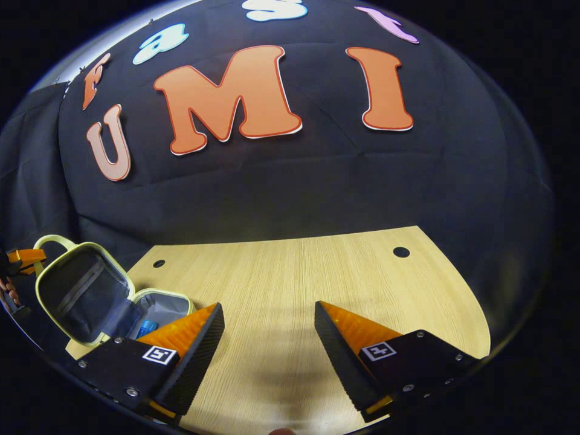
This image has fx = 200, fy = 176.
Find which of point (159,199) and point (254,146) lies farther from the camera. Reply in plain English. Point (159,199) is the more distant one.
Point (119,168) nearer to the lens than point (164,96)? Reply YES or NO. NO
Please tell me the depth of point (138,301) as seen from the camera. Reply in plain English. The depth is 33.1 centimetres.
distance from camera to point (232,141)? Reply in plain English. 42.3 centimetres.
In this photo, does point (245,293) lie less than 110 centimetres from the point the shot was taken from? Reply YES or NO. YES
